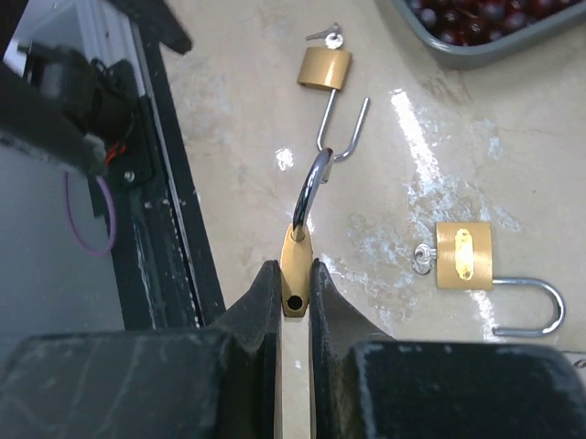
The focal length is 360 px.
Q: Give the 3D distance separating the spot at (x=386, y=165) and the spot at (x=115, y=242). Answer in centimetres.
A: 37.8
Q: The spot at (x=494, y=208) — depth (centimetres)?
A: 35.7
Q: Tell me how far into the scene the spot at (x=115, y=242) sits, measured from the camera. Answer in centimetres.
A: 50.0
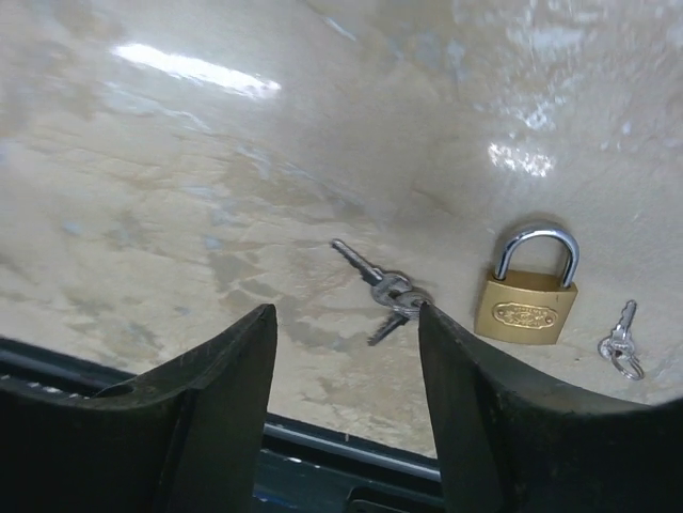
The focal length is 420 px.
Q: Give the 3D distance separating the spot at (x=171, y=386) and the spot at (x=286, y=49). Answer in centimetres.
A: 12.0
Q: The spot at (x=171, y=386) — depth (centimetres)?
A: 7.7
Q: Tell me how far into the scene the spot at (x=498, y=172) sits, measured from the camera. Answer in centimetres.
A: 15.8
